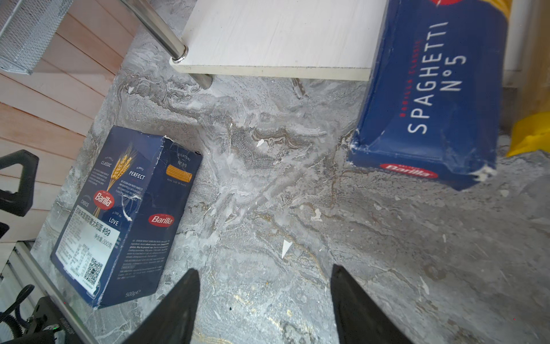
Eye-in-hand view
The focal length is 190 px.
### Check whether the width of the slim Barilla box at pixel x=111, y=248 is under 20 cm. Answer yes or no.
yes

